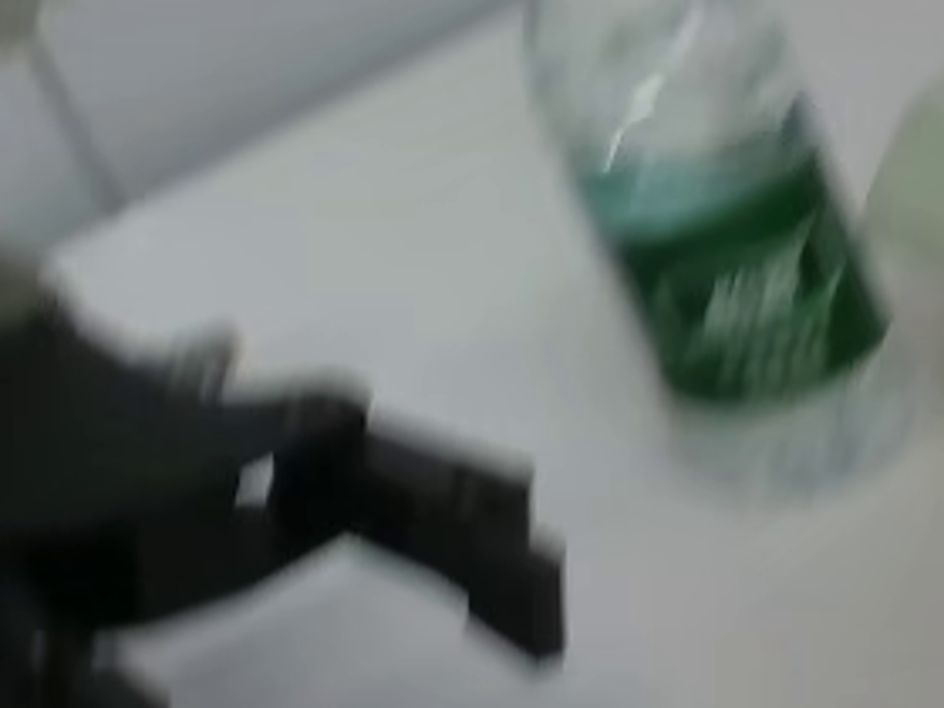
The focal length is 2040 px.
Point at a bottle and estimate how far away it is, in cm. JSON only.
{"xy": [669, 102], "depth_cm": 45.1}
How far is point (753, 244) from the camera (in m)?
0.456
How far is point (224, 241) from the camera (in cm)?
81.9
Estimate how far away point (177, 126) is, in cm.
91.4
